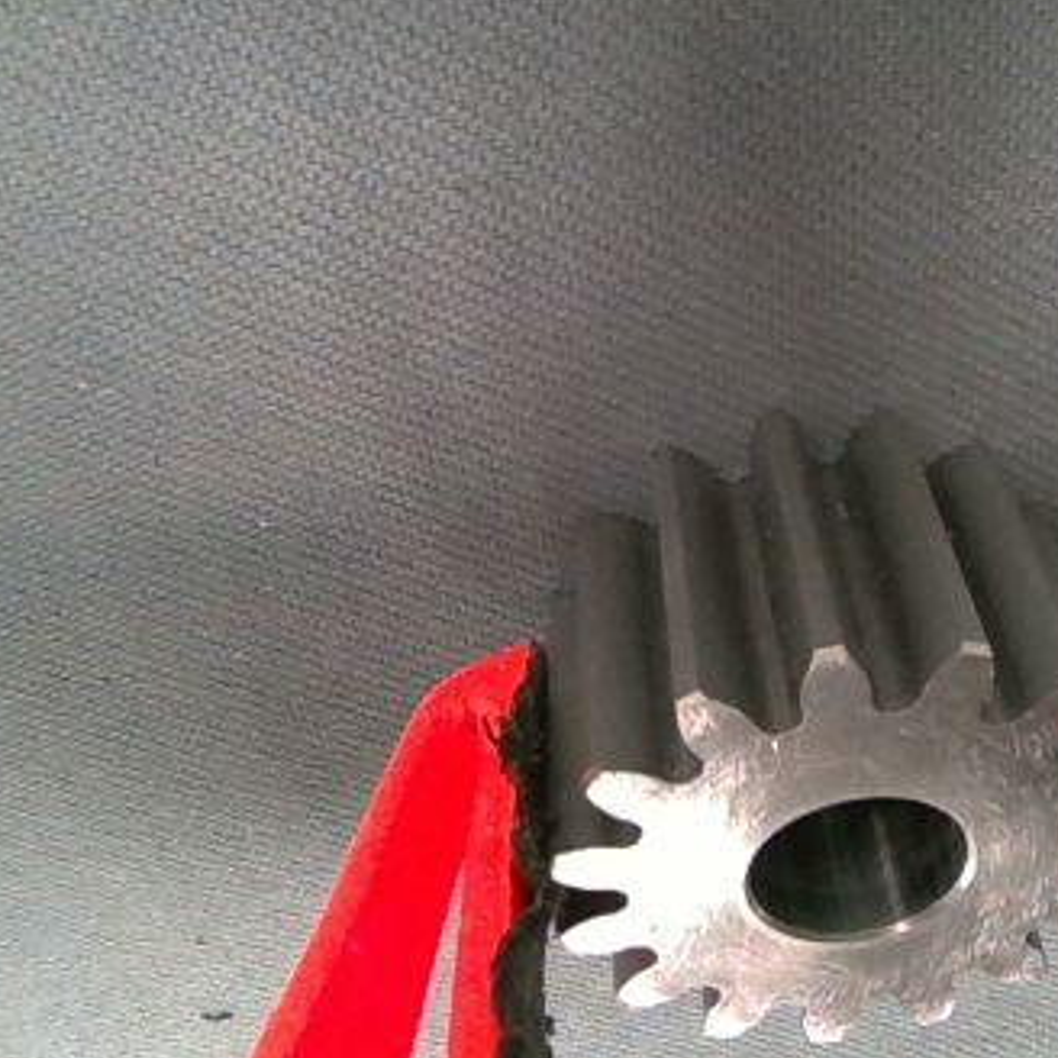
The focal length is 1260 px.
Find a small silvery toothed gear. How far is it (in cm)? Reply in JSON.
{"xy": [856, 749], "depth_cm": 7.5}
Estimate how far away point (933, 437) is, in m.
0.095
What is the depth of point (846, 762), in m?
0.075
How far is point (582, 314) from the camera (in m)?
0.086
